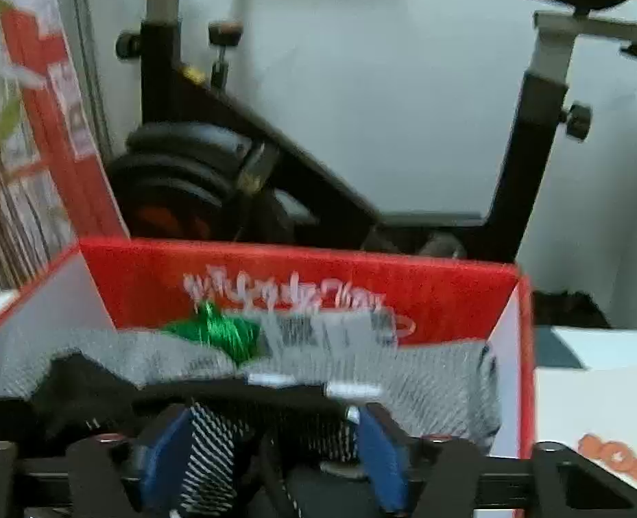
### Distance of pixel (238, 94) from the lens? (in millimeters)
Roughly 1070mm

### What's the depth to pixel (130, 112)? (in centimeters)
Roughly 107.1cm

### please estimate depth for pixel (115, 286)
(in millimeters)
Roughly 359mm

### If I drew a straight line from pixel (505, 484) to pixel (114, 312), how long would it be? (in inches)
Roughly 13.7in

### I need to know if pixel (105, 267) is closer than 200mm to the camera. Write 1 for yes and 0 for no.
0

